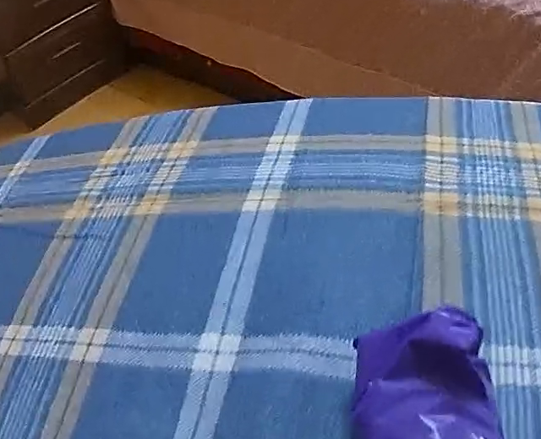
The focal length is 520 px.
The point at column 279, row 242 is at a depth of 18 centimeters.
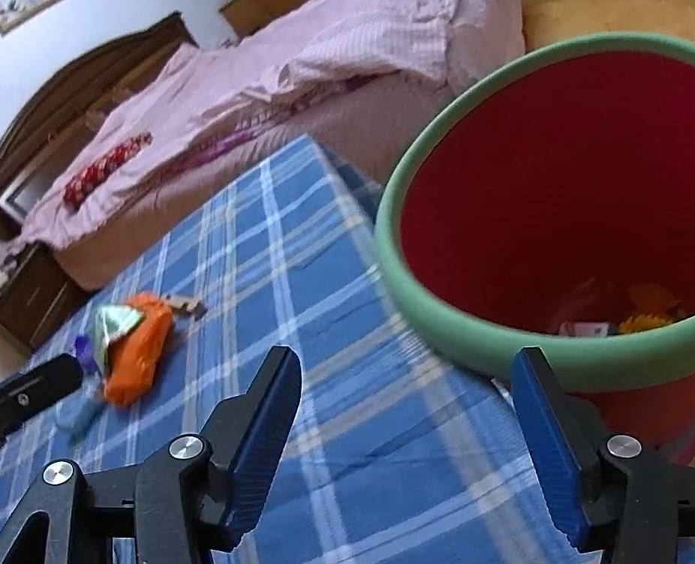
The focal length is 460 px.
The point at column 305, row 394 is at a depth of 24 centimeters.
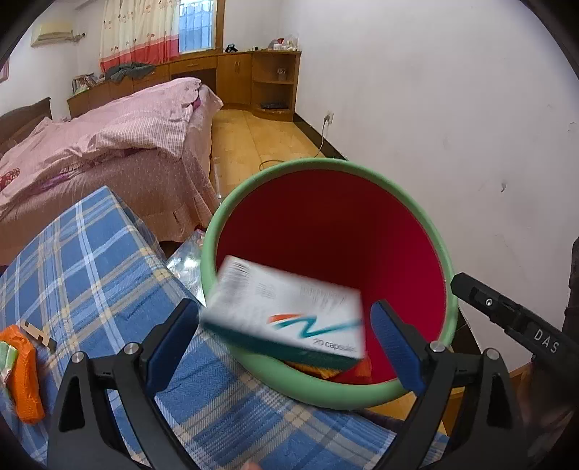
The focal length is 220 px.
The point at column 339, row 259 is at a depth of 34 centimeters.
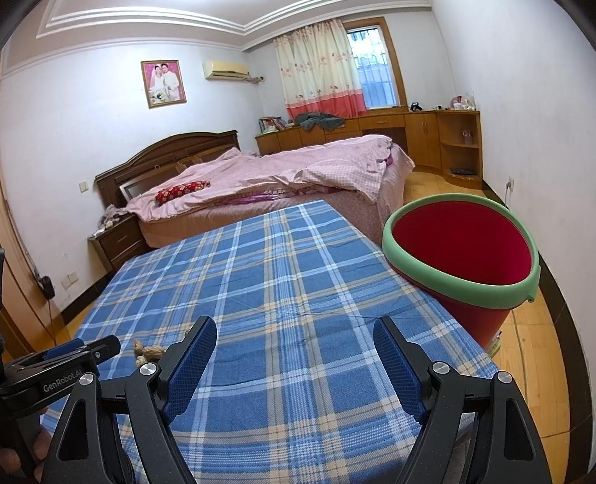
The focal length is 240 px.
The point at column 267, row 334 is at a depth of 23 centimeters.
